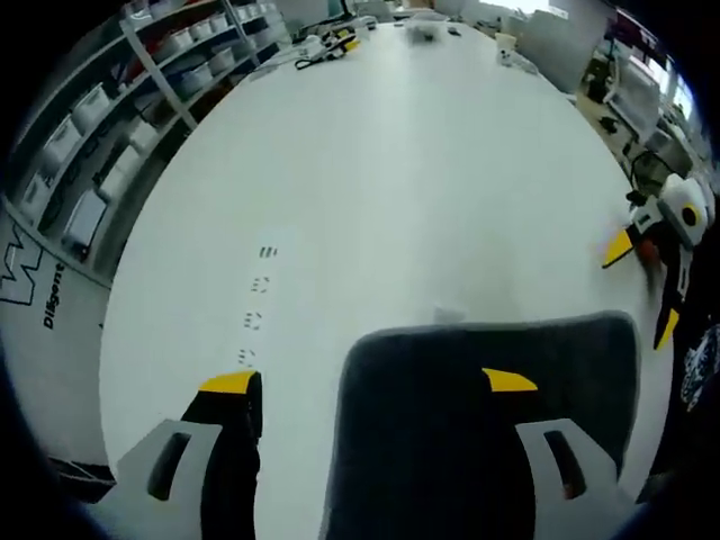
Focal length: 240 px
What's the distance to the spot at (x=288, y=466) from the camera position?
16.9 cm.
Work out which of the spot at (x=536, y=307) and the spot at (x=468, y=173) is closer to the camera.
The spot at (x=536, y=307).
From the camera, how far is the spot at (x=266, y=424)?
19.1 cm.
